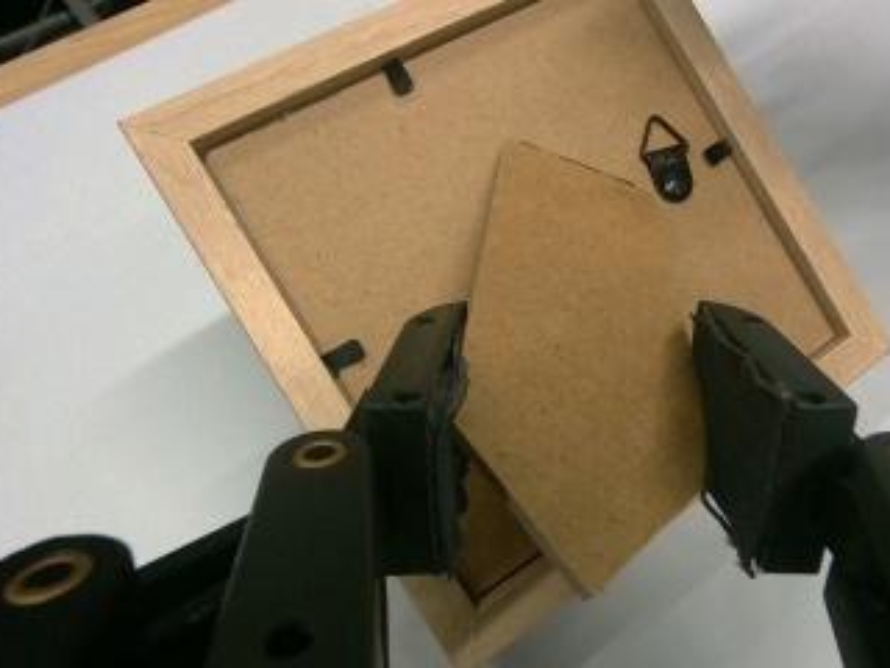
1. How wide must the gripper open to fit around the brown card stand? (in m)
about 0.036 m
